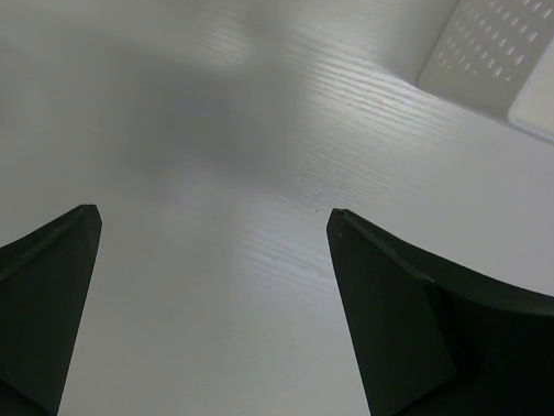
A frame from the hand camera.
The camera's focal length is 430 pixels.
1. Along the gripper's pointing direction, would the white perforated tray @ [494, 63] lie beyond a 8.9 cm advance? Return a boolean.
false
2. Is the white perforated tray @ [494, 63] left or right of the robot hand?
right
